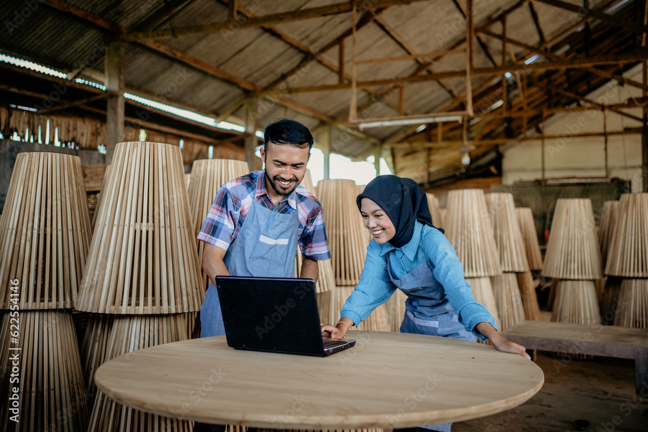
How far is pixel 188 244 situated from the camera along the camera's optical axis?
239 cm

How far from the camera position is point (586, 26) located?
1138 centimetres

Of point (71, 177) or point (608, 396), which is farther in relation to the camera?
point (608, 396)

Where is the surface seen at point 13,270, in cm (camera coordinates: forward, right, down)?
(244, -153, 27)

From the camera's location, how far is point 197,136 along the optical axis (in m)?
9.88

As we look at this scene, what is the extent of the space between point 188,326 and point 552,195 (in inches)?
479

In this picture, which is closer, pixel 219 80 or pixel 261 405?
pixel 261 405

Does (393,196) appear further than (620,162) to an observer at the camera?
No

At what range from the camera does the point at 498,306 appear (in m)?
5.14

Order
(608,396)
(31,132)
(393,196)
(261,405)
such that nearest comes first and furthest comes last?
1. (261,405)
2. (393,196)
3. (608,396)
4. (31,132)

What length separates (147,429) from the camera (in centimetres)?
208

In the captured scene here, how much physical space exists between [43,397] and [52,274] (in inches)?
23.2

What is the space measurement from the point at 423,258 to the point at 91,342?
5.59 ft

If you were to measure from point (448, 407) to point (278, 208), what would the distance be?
4.46 feet

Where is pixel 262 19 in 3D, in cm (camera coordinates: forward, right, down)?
(694, -86, -275)

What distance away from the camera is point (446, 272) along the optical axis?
6.53ft

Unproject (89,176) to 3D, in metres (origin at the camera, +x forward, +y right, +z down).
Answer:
(3.47, -1.64, -0.28)

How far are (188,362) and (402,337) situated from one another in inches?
34.1

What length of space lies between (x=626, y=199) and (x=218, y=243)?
4.41 metres

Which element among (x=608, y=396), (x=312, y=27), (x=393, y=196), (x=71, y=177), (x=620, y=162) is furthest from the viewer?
(x=620, y=162)

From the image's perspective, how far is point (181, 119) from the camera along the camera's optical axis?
30.1 feet

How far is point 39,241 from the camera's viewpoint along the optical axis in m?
2.50

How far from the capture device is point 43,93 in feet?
22.9
